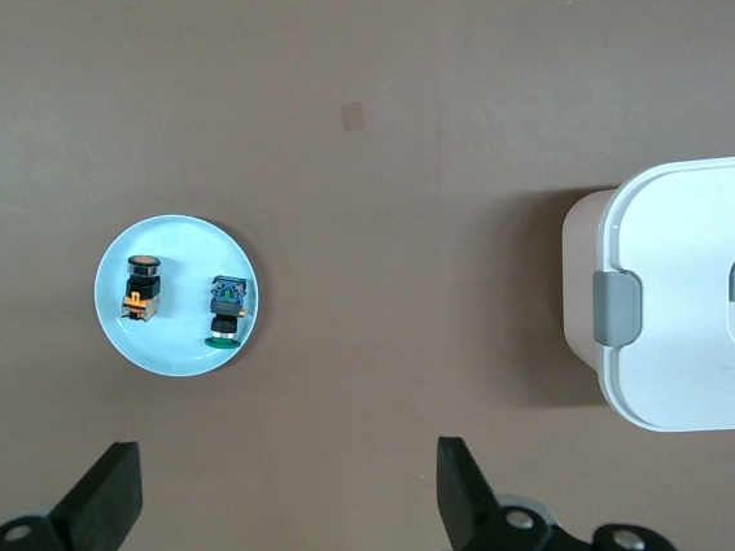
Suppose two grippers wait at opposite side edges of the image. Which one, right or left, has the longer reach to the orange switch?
right
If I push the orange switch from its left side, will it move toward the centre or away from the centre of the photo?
toward the centre
